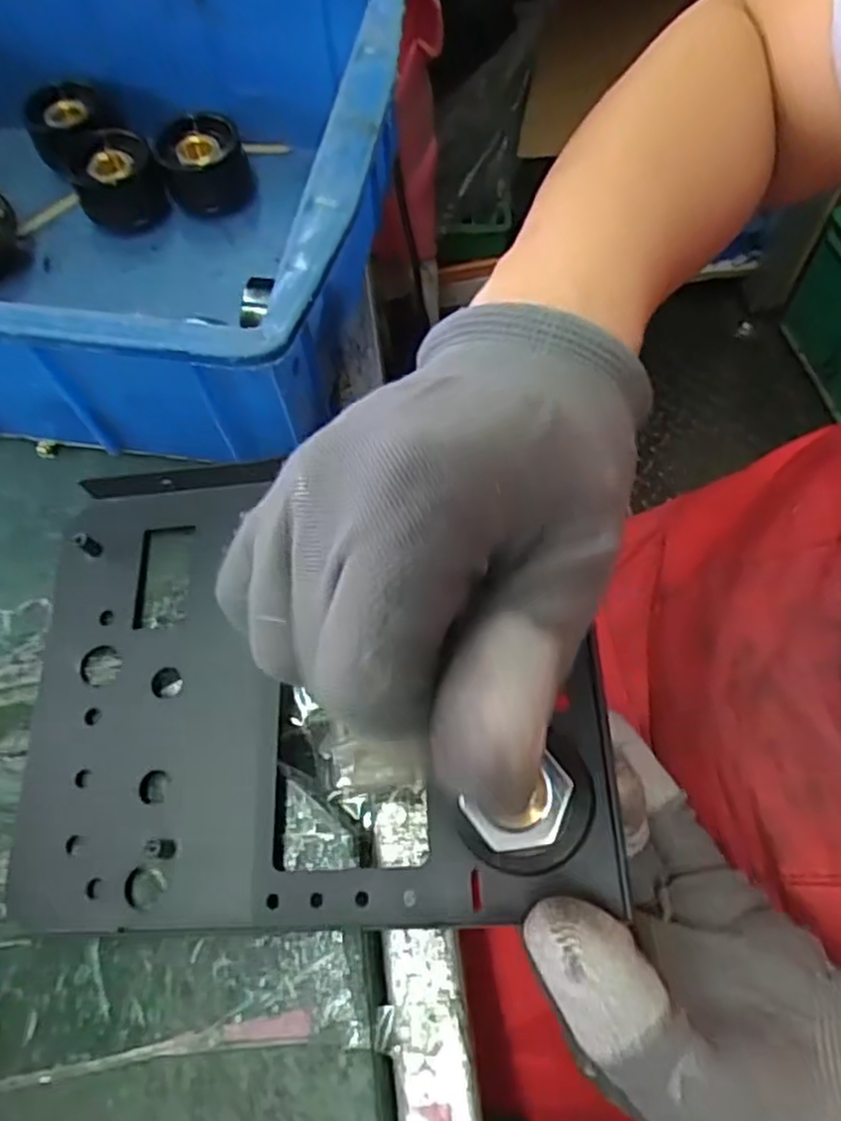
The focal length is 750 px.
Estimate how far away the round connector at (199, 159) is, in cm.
34.3
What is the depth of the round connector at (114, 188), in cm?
34.1
